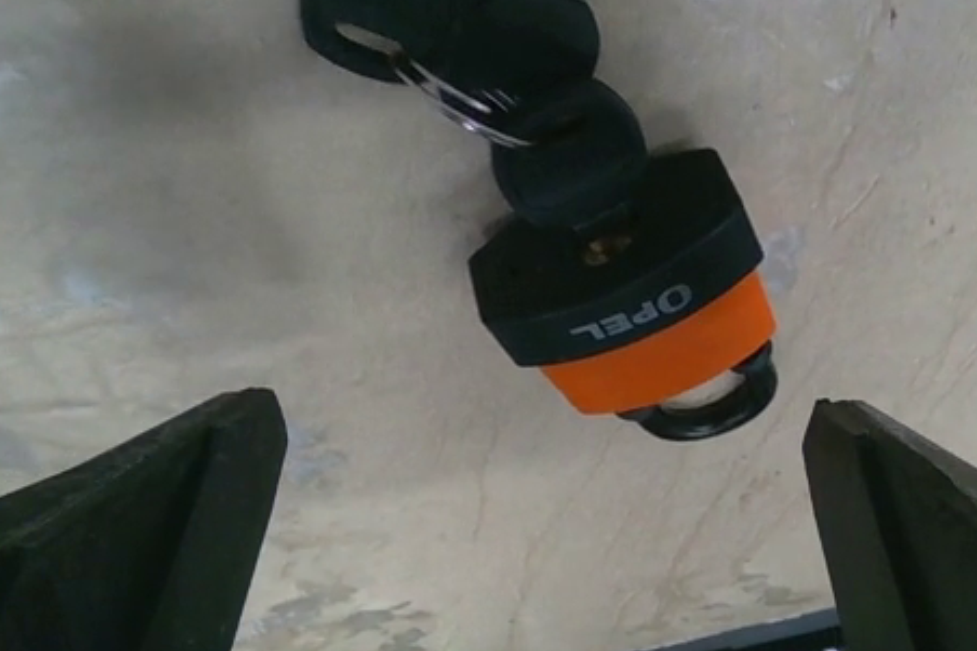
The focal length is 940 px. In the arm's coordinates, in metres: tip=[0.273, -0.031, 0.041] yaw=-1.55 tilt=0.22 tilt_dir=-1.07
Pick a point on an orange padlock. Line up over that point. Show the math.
Orange padlock: pixel (627, 299)
Going straight down, the gripper lands at: (532, 358)
Error right in the picture ≈ 0.015 m
Error up in the picture ≈ 0.015 m
Picture right, in the arm's axes = (cos(yaw), sin(yaw)) = (cos(-1.55), sin(-1.55)) = (0.021, -1.000)
Picture up, in the arm's axes = (-sin(yaw), cos(yaw)) = (1.000, 0.021)
Move = error right * picture right + error up * picture up = 0.015 * (0.021, -1.000) + 0.015 * (1.000, 0.021) = (0.015, -0.015) m
Goal = tip + move = (0.273, -0.031) + (0.015, -0.015) = (0.288, -0.046) m
Length of the move = sqrt(0.015^2 + (-0.015)^2) = 0.021 m
Lined up before moving (within 0.02 m)? 0.021 >= 0.02, so no
